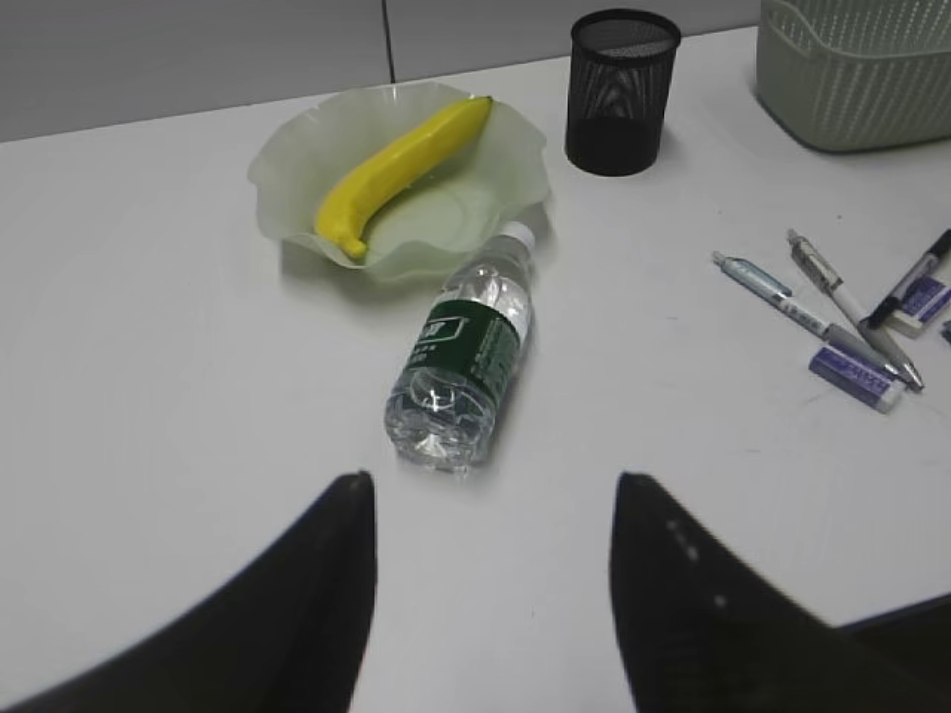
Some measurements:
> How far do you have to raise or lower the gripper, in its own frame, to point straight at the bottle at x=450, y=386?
8.9 centimeters down
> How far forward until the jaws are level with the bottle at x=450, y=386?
Approx. 24.7 centimeters
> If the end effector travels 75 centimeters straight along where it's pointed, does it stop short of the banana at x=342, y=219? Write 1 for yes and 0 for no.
0
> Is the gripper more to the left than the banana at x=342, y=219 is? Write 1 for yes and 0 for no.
0
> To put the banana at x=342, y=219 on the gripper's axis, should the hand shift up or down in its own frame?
Down
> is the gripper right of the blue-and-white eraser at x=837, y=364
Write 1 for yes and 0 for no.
0
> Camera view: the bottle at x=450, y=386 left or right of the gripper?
Left
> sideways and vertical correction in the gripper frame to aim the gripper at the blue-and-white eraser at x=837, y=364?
21.1 centimeters to the right and 10.1 centimeters down
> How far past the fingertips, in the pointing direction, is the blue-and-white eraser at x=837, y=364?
Approx. 30.5 centimeters
